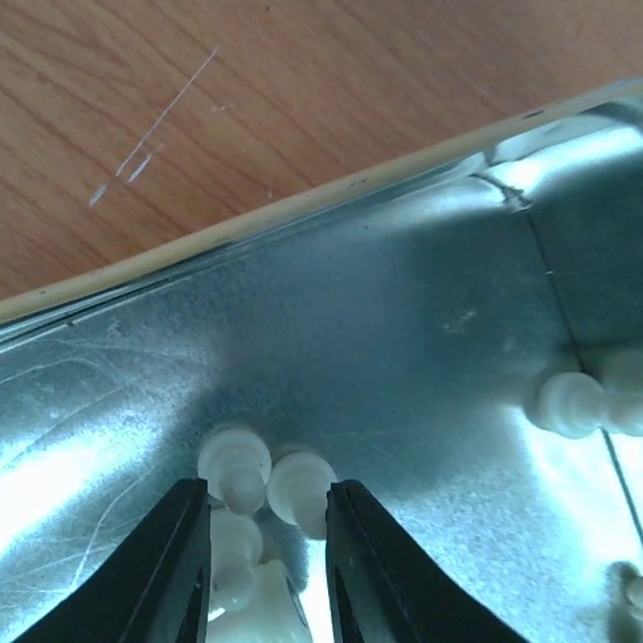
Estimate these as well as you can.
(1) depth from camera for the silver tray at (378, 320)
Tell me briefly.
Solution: Roughly 122 mm.
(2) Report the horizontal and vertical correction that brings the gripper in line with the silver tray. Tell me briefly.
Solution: 25 mm right and 21 mm up.
